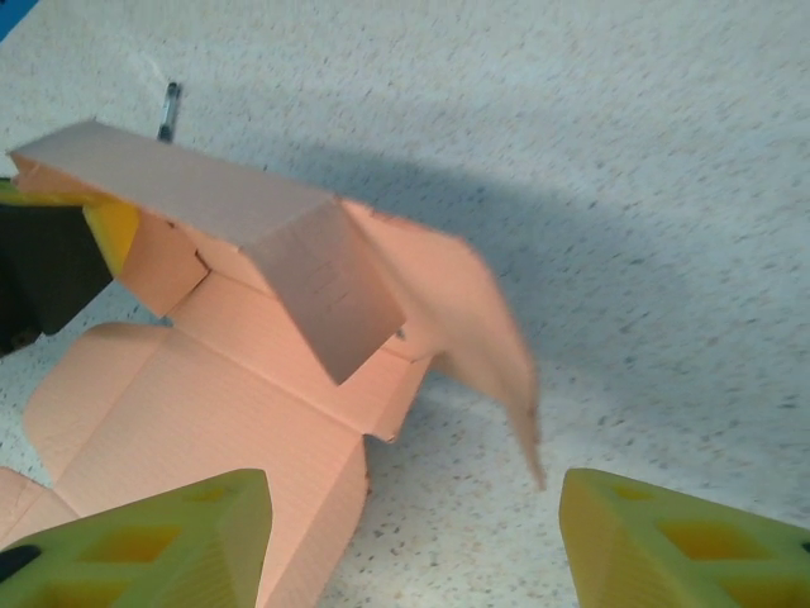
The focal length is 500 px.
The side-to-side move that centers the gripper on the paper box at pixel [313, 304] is 3cm to the left.
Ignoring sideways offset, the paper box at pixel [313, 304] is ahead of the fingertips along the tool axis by 6cm.
